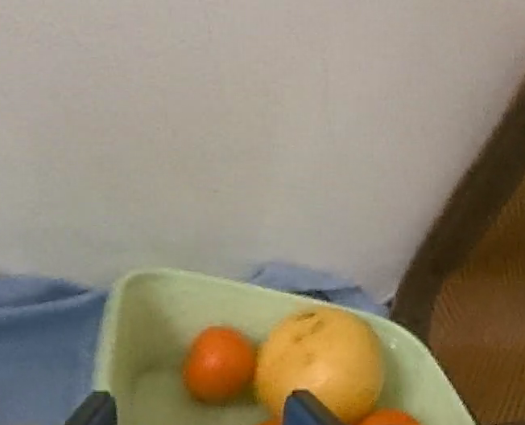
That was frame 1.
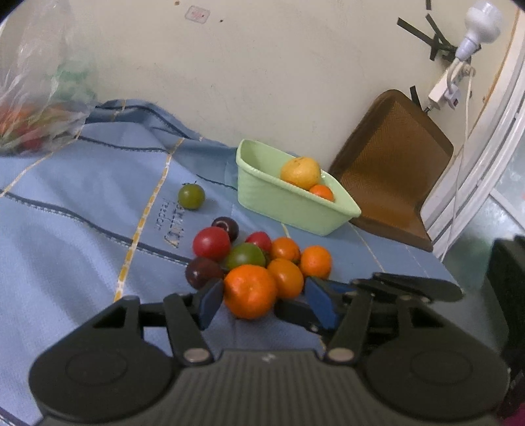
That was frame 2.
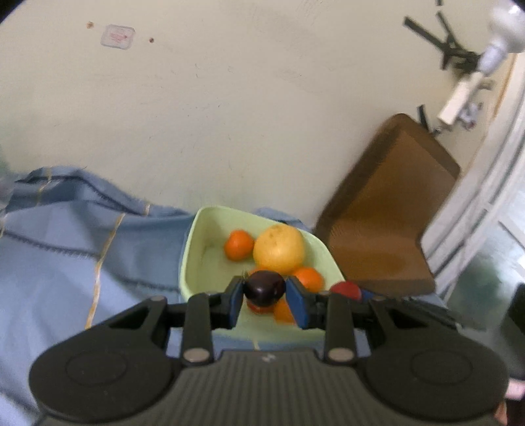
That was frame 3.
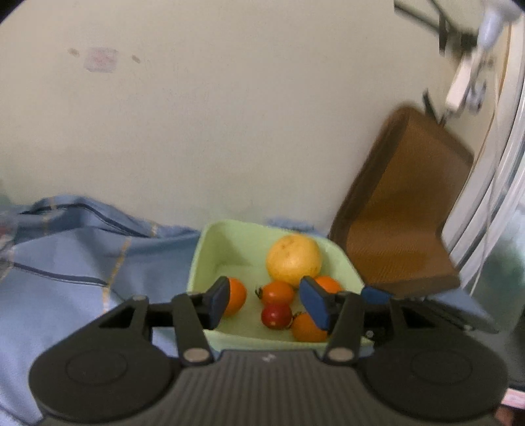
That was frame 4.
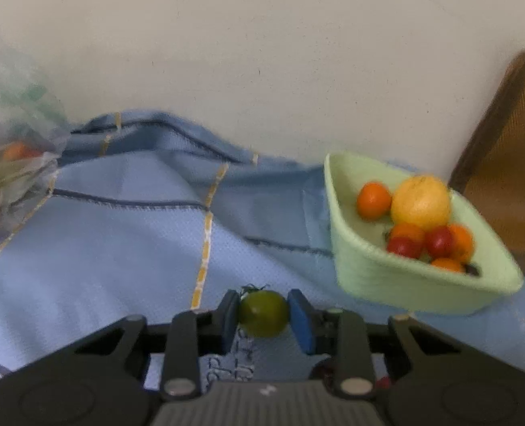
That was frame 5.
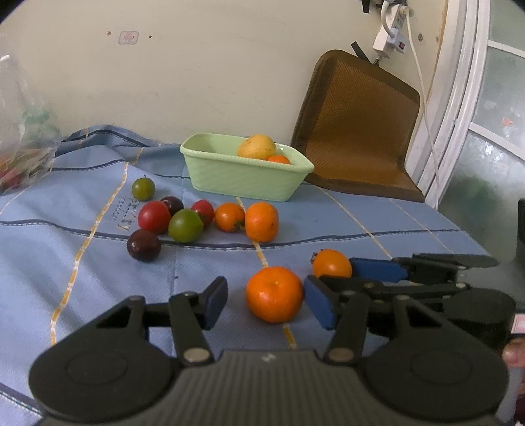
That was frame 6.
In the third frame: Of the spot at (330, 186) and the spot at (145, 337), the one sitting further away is the spot at (330, 186).
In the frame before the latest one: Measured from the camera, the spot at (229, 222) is 23.4cm away.
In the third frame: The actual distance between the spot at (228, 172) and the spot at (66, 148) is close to 21.8cm.
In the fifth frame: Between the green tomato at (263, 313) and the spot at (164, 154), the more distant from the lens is the spot at (164, 154).
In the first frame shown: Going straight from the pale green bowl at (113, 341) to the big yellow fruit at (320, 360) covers 9.6cm.
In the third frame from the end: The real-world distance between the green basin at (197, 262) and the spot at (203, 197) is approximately 11.2cm.
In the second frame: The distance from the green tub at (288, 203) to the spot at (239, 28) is 28.9cm.
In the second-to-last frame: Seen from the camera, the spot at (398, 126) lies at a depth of 31.0cm.
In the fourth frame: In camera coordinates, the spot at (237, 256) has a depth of 30.9cm.
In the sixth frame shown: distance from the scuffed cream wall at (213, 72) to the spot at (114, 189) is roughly 26.9cm
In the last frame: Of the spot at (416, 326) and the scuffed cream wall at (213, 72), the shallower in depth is the spot at (416, 326).
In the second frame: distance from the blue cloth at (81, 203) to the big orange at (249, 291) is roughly 16.9cm
